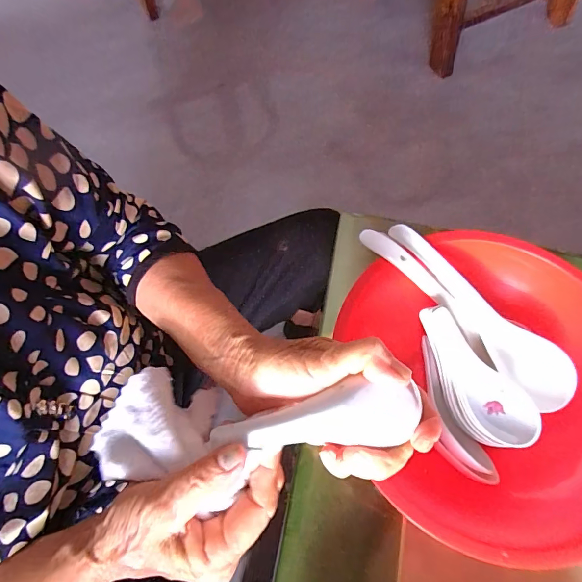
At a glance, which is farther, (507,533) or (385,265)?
(385,265)

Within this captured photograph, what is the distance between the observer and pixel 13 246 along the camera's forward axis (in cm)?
23.2

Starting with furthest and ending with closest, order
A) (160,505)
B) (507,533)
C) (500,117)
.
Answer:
(500,117) > (507,533) > (160,505)

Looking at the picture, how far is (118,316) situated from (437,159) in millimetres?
1169

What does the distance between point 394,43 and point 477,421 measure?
1358mm

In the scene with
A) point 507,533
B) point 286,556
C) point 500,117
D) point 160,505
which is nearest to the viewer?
point 160,505

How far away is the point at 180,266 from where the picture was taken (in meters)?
0.307

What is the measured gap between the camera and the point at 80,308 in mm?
282

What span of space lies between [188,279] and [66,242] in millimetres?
88

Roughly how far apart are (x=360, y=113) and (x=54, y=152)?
47.90 inches

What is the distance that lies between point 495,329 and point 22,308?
36.8cm

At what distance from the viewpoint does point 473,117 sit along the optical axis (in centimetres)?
124.2

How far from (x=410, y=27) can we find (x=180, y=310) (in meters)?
1.428

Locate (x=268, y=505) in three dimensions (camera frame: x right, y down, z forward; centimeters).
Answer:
(-1.3, 11.7, 21.3)

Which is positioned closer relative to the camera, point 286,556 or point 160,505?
point 160,505

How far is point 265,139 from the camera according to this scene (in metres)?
1.316

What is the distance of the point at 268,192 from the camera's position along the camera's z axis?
1067 millimetres

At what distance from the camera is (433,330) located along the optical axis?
0.359 metres

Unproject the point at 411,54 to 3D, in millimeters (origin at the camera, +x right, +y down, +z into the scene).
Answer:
(381, -754, 1311)

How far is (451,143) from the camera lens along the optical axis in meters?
1.244

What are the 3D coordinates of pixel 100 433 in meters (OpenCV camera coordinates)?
(-0.137, 0.102, 0.276)

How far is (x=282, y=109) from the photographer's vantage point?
4.357 feet
